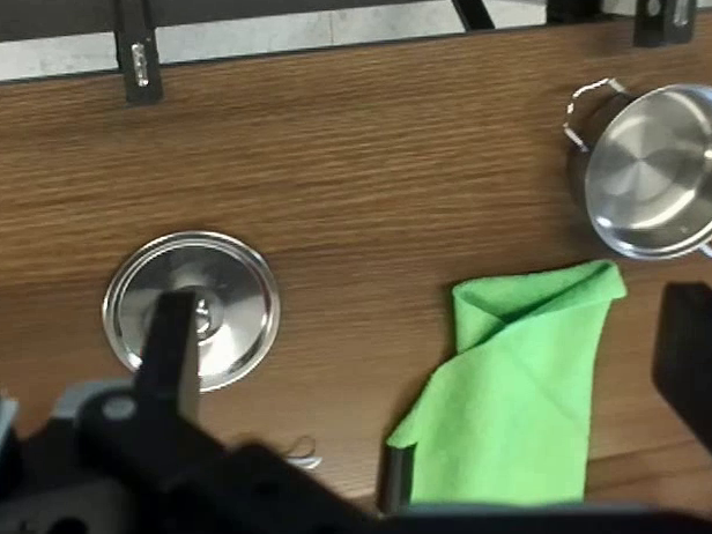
[request] How far away does the spot at (115,416) sit from the point where this was shot in centimeters? Roughly is fine.
[reply] 11 cm
[request] Estimate depth: the spot at (348,388). Give it in centimeters. Roughly is fine.
[reply] 51 cm
[request] How much distance separates the camera from the spot at (91,496) in centimeters? Roughly is fine.
[reply] 11 cm
[request] Tell me which of the spot at (711,277) and the spot at (314,521) sits nearer to the lens.
[reply] the spot at (314,521)
[request] Find out if the spot at (527,133) is farther than 21 cm from the camera
(yes/no)
[reply] yes
